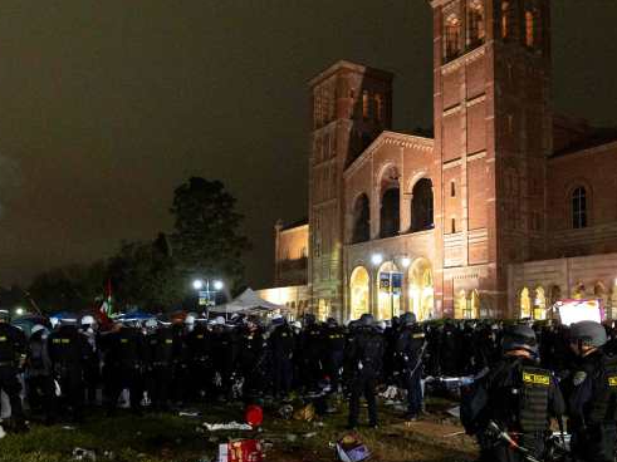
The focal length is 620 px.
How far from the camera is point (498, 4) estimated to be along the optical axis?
4482cm

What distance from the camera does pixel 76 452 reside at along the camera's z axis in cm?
967

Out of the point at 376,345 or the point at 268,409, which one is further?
the point at 268,409

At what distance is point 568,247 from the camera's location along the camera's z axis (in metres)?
42.6

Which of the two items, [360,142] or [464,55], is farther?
[360,142]

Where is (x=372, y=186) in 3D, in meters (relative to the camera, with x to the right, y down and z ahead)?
(5.53, -3.68, 52.33)

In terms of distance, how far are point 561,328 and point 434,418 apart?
410 centimetres

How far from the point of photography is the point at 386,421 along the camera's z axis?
1196 cm

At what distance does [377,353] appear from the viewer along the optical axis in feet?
37.3

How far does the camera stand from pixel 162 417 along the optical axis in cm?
1267

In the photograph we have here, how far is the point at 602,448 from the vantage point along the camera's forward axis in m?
5.19

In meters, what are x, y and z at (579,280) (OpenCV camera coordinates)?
(16.50, 3.01, 36.35)

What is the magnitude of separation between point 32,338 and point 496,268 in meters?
32.7

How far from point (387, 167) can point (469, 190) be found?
9.80m

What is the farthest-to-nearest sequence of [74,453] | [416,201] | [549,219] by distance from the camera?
[416,201]
[549,219]
[74,453]

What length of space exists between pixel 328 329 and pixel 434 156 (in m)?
35.2

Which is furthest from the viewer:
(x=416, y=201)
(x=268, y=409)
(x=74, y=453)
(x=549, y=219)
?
(x=416, y=201)

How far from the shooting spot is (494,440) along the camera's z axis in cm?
474

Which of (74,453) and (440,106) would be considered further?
(440,106)

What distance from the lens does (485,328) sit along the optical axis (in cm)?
1942

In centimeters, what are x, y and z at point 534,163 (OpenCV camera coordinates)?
(1652, -483, 4453)

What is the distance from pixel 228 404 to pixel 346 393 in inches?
117

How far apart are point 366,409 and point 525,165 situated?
34714 millimetres
